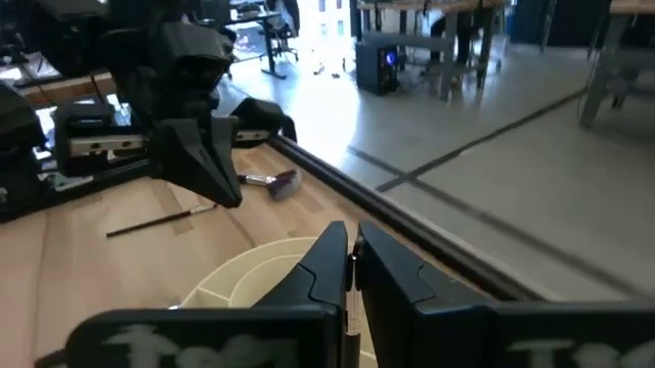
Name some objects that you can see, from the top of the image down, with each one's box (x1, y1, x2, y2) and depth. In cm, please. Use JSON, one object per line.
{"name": "black desk", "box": [199, 11, 287, 80], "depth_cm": 417.8}
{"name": "black computer tower", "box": [355, 42, 398, 96], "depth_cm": 325.0}
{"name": "wooden workbench", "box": [0, 146, 379, 368], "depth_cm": 37.7}
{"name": "beige divided plate", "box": [181, 237, 377, 368], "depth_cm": 18.6}

